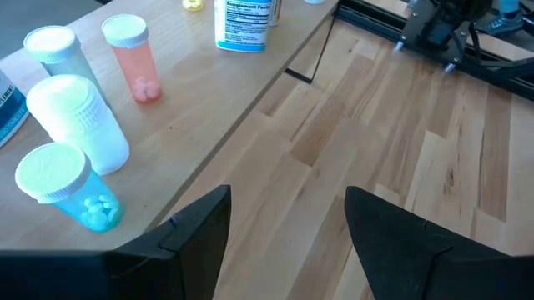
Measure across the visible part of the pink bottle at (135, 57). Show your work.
Physical span ≈ 2.4 cm
Edges: (120, 65), (150, 50)
Apparent span = √((150 − 120)² + (65 − 50)²) = 34 px
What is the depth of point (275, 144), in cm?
38.9
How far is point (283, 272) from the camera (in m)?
0.30
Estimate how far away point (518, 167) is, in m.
0.42
